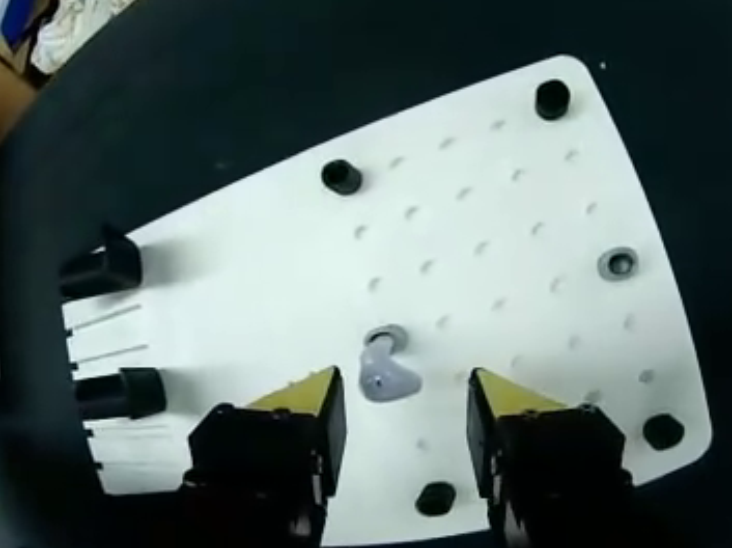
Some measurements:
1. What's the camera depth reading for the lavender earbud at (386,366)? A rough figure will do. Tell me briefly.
Roughly 12 cm.
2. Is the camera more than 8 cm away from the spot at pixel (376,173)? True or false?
true
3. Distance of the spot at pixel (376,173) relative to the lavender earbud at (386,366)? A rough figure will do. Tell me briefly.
About 7 cm.
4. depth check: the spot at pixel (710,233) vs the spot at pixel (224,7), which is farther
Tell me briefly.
It would be the spot at pixel (224,7).
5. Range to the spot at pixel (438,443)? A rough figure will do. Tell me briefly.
Close to 15 cm.
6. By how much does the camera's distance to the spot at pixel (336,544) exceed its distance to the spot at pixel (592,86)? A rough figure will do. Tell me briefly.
2 cm farther.
